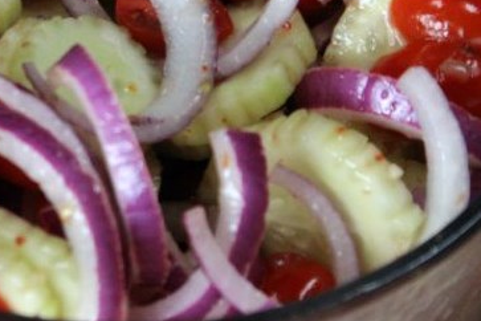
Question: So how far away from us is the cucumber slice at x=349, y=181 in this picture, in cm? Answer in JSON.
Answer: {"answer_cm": 32.7}

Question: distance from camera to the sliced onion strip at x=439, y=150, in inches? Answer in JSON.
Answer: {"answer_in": 13.0}

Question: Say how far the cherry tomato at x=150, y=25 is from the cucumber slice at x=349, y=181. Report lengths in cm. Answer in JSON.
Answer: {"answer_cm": 6.7}

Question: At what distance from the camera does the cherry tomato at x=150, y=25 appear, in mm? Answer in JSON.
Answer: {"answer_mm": 372}

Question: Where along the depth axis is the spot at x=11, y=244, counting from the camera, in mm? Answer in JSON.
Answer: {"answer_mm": 310}

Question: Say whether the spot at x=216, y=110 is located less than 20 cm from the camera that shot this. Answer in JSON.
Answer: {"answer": false}

